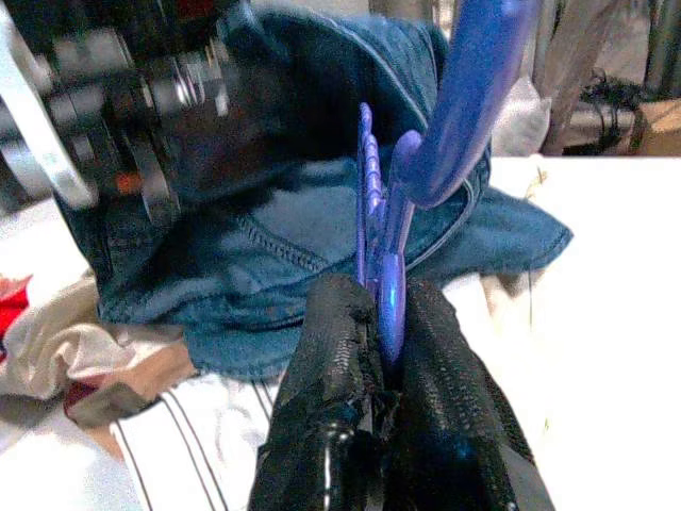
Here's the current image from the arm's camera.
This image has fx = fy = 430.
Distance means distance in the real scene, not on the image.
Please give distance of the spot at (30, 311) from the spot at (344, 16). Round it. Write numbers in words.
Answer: thirty-three centimetres
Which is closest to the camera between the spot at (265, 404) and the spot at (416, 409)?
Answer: the spot at (416, 409)
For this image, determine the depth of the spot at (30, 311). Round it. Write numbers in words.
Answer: thirty-five centimetres
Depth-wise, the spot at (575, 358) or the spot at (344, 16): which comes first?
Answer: the spot at (344, 16)
